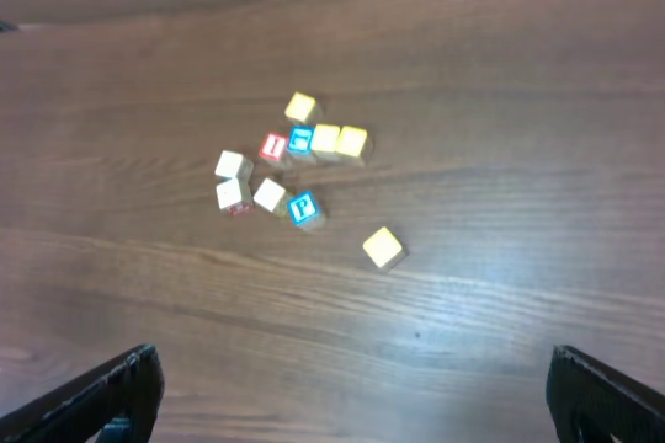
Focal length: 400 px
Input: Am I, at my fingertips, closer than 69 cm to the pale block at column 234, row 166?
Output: yes
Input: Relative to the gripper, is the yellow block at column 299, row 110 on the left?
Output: yes
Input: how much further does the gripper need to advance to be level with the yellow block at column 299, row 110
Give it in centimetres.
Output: 40.7 cm
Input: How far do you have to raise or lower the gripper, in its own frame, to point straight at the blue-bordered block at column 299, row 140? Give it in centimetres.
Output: 3.7 cm down
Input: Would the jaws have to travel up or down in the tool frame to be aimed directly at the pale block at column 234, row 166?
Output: down
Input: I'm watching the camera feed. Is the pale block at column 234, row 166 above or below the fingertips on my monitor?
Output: above
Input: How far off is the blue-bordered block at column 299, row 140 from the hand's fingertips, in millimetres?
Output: 389 mm
